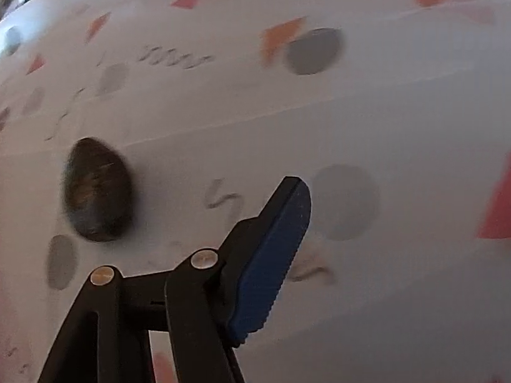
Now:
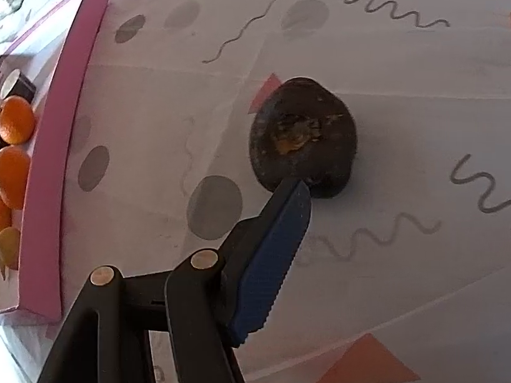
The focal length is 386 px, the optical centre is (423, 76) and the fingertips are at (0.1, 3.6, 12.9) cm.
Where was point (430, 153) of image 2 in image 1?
[190, 183]
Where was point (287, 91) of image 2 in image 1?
[75, 152]
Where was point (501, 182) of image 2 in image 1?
[248, 200]
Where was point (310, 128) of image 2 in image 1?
[91, 179]
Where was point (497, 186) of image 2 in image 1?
[245, 205]
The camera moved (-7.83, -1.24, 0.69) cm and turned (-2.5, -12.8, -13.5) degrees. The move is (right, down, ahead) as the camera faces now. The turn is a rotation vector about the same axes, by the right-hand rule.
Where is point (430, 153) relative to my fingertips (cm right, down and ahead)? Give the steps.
Same point in image 1: (190, 183)
Lens distortion: too large to triangulate
Depth ≈ 15.7 cm
Right of the camera = (x - centre x) * depth / focal length = (430 - 423) * 15.7 / 386 = 0.3 cm
Down from the camera = (y - centre y) * depth / focal length = (153 - 76) * 15.7 / 386 = 3.1 cm
From the fingertips = (right, down, depth) - fingertips = (0.3, 3.1, 15.7) - (0.1, 3.6, 12.9) = (0.2, -0.5, 2.8) cm
If I closed now, would that point be between the fingertips? no
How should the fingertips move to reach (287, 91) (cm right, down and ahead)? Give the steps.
Same point in image 1: (75, 152)
Lens distortion: too large to triangulate
Depth ≈ 14.9 cm
Right of the camera ≈ -5.5 cm
Down from the camera ≈ 0.6 cm
From the fingertips = (right, down, depth) - fingertips = (-5.5, 0.6, 14.9) - (0.1, 3.6, 12.9) = (-5.6, -3.0, 2.0) cm
If I closed now, would that point be between the fingertips? no
